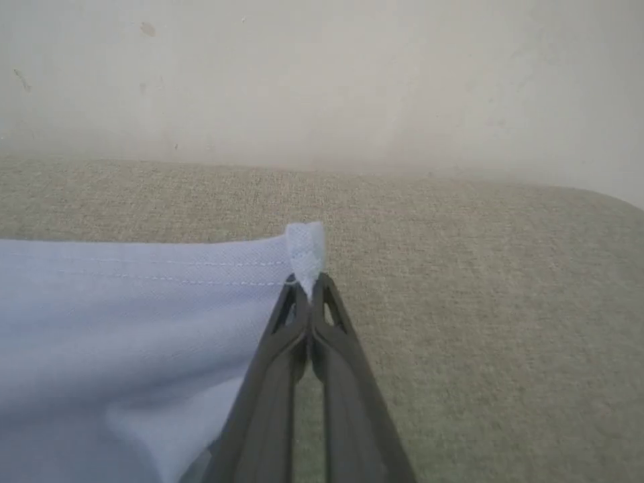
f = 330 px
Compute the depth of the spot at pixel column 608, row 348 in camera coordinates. 20.2 cm
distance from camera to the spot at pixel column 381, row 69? 27.0 cm
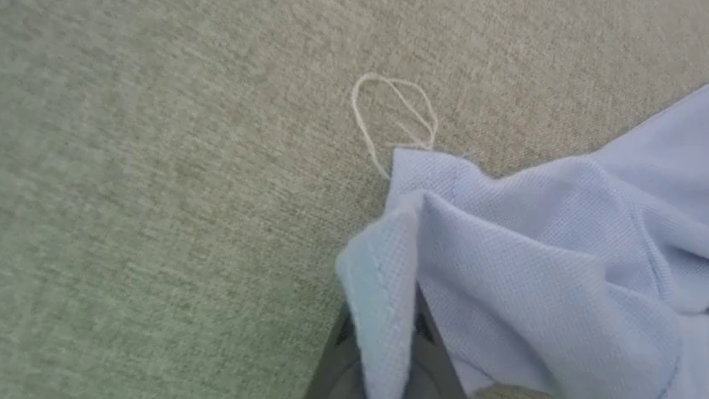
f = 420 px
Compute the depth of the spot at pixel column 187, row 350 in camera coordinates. 10.0 cm
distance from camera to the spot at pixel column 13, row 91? 9.6 cm
